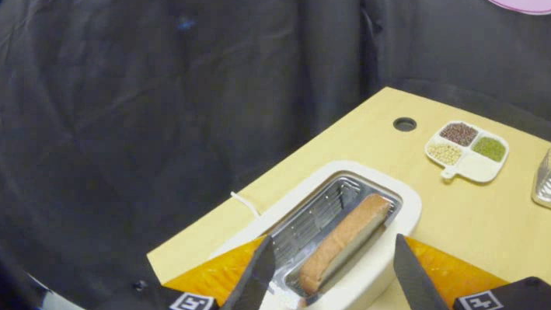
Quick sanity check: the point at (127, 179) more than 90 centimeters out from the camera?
No
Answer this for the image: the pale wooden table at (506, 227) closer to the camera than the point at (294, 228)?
No
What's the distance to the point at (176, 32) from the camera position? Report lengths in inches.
The camera is 20.0 inches from the point at (176, 32).
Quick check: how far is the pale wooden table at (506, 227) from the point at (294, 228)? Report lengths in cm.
They're about 34.2 centimeters apart.
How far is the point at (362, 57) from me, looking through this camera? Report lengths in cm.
79.6 centimeters from the camera.
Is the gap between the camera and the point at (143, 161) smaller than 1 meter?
Yes
